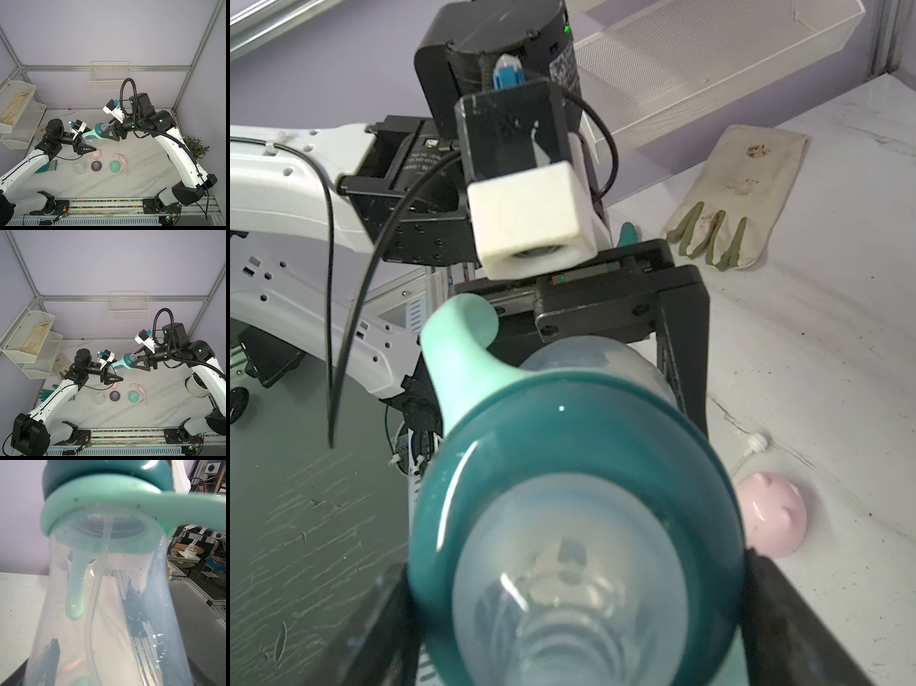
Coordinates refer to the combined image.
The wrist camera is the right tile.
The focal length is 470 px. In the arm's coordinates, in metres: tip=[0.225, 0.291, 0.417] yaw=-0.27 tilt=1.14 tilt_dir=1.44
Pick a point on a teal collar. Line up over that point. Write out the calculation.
Teal collar: at (578, 477)
Where the gripper would land: (575, 587)
Gap right in the image ≈ 0.009 m
Gap up in the image ≈ 0.010 m
Image right, in the arm's axes = (cos(yaw), sin(yaw)) = (cos(-0.27), sin(-0.27)) = (0.964, -0.267)
Image up, in the arm's axes = (-sin(yaw), cos(yaw)) = (0.267, 0.964)
Move = gap right · image right + gap up · image up = 0.009 · (0.964, -0.267) + 0.010 · (0.267, 0.964) = (0.011, 0.007) m
Goal = tip + move = (0.225, 0.291) + (0.011, 0.007) = (0.236, 0.298) m
Length of the move = √(0.011² + 0.007²) = 0.013 m
Lined up before the move (within 0.02 m)? 0.013 < 0.02, so yes
